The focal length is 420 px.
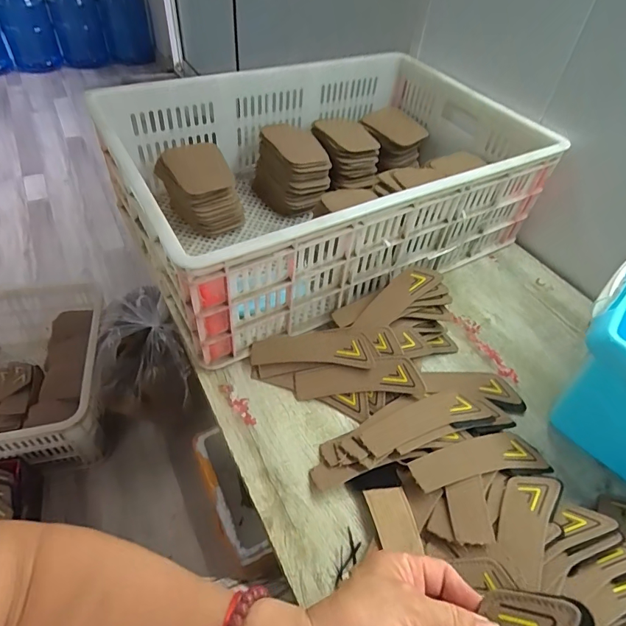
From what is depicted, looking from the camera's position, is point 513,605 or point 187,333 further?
point 187,333

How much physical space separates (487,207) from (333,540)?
0.513 m

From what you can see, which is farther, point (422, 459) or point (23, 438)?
point (23, 438)

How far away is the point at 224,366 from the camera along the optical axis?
54.4cm

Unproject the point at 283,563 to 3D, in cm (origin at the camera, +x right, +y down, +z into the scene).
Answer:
(-2.8, 23.7, 40.1)

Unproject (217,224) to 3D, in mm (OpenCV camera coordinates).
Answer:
(-158, -147, 702)

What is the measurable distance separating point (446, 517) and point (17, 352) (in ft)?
4.342

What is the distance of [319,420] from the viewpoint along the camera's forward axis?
506mm

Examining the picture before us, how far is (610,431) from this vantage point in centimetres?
47.0

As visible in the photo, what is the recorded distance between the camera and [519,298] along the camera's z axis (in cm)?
68.7

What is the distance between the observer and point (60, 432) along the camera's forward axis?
0.869 m

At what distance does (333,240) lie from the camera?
1.650ft

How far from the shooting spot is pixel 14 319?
3.989 feet

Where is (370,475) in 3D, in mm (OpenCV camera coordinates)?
(60, 171, 447)

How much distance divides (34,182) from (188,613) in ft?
8.465

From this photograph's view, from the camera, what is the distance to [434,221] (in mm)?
596

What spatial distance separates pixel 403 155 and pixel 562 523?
0.714 metres

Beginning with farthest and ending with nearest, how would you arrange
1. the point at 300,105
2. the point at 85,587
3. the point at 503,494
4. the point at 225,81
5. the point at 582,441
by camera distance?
1. the point at 300,105
2. the point at 225,81
3. the point at 582,441
4. the point at 503,494
5. the point at 85,587

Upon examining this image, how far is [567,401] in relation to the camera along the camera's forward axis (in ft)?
1.596

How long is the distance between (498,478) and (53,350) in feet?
3.568

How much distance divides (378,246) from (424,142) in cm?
43.4

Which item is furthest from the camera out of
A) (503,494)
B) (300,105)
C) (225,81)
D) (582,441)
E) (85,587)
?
(300,105)

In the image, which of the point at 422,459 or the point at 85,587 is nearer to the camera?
the point at 85,587
